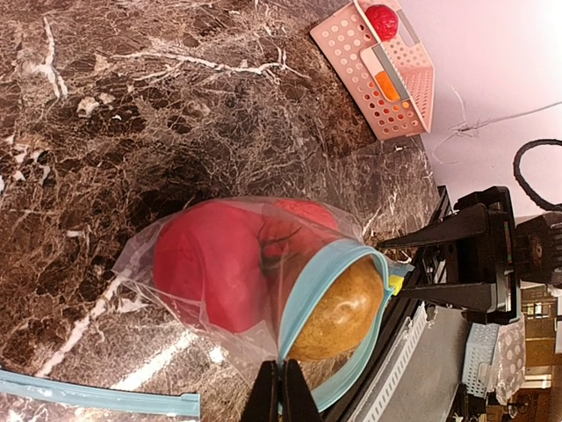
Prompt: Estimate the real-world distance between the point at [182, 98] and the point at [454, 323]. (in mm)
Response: 734 mm

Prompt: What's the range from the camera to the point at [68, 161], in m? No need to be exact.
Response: 0.15 m

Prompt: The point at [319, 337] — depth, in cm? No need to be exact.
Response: 11 cm

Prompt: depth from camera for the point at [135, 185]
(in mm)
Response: 180 mm

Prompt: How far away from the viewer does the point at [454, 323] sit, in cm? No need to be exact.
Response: 61 cm

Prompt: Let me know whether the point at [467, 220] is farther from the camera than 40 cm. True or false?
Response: False

